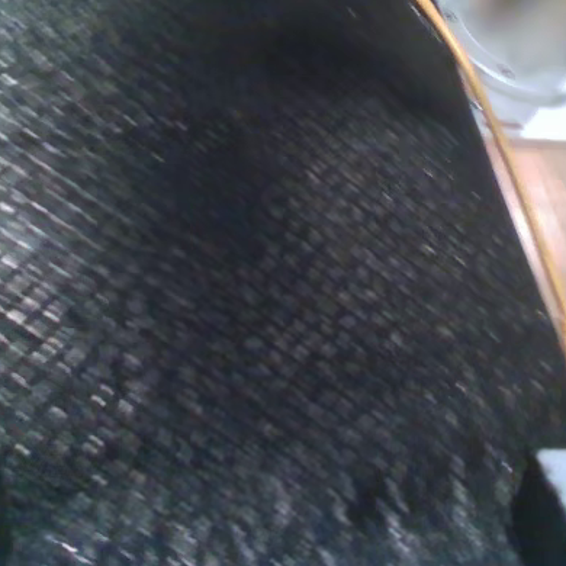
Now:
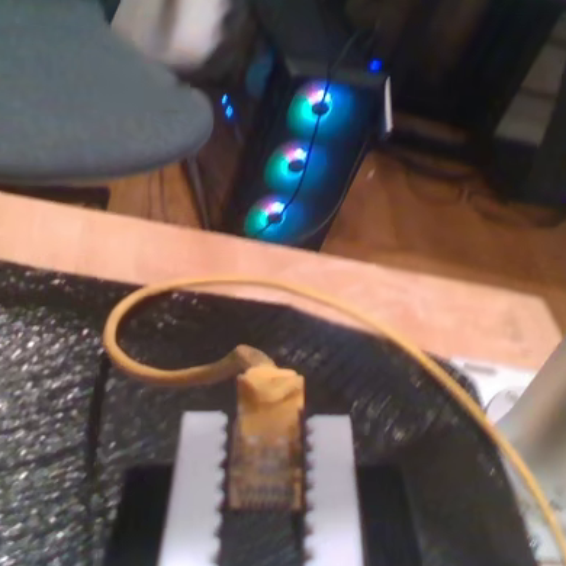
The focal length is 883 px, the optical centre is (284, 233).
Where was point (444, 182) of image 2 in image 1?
out of view
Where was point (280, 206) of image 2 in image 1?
out of view
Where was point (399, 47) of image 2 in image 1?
out of view
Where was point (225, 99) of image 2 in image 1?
out of view
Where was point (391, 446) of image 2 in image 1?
[314, 3]
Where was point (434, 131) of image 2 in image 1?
out of view
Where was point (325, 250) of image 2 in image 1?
out of view
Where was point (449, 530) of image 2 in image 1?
[372, 79]
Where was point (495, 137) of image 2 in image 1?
out of view
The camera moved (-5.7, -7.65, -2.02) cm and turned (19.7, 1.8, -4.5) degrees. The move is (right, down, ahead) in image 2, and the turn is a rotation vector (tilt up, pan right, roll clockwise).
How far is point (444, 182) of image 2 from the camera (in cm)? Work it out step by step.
Match in image 1: out of view, so can't triangulate
Estimated depth ≈ 260.7 cm
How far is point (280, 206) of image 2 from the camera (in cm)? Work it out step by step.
Match in image 1: out of view, so can't triangulate
Estimated depth ≈ 186.7 cm
